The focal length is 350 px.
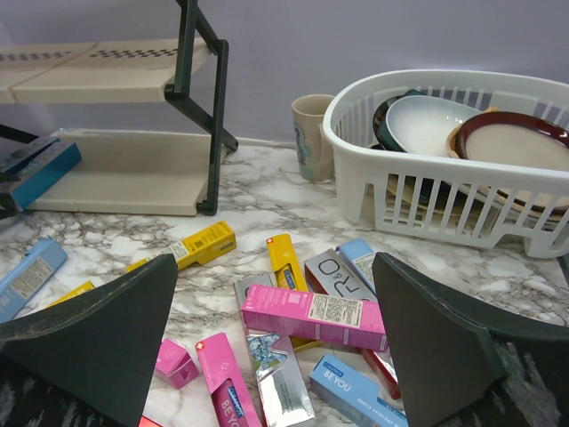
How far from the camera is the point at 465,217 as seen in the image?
1.541 ft

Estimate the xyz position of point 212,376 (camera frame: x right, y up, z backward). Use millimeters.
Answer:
(-78, -169, -364)

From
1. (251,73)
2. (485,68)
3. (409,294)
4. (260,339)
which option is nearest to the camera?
(409,294)

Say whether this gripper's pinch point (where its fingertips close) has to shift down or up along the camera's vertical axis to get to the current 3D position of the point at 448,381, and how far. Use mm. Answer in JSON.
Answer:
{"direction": "down", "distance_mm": 19}

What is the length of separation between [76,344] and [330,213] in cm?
54.0

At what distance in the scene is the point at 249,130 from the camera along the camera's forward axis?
0.812 meters

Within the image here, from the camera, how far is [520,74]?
0.620 meters

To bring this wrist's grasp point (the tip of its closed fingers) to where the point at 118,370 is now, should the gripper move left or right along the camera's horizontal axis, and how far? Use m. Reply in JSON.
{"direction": "left", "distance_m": 0.042}

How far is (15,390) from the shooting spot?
0.062 meters

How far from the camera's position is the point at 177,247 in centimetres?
51.0

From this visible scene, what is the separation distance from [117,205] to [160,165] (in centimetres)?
12.6

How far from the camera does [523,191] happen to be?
0.427 metres

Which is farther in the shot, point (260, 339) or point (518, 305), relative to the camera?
point (518, 305)

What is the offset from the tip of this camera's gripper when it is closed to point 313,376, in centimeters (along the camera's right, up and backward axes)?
(3.3, -14.5, -20.6)

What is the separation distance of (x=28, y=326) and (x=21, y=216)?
72.4cm

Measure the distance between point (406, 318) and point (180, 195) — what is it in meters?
0.566

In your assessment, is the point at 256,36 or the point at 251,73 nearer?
the point at 256,36

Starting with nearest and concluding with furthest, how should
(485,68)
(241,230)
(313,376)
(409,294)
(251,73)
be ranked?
(409,294) → (313,376) → (241,230) → (485,68) → (251,73)

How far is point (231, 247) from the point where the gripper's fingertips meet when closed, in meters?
0.404

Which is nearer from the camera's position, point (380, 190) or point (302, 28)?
point (380, 190)

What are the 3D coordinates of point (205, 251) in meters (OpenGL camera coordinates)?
(-0.120, -0.053, -0.516)

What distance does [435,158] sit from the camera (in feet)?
1.372

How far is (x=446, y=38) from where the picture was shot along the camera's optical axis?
2.014ft

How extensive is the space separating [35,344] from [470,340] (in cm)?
8.6

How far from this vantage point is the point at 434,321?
0.087 metres

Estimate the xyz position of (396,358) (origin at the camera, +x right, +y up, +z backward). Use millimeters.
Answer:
(37, -49, -119)

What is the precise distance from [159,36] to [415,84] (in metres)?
0.527
